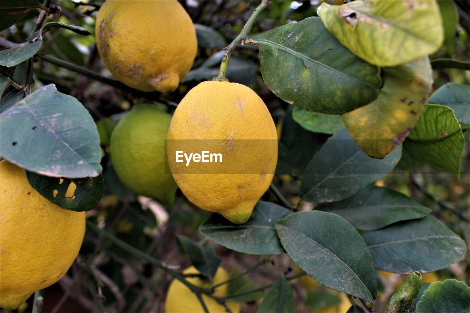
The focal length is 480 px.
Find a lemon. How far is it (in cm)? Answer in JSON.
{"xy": [227, 138], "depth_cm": 27.8}
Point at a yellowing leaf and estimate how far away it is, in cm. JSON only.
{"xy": [391, 108], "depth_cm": 26.4}
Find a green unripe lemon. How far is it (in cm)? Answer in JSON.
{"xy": [143, 153], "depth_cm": 35.6}
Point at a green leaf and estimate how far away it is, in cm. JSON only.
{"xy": [315, 68], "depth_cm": 27.8}
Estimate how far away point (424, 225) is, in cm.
35.3
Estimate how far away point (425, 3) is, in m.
0.23
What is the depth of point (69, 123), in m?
0.26
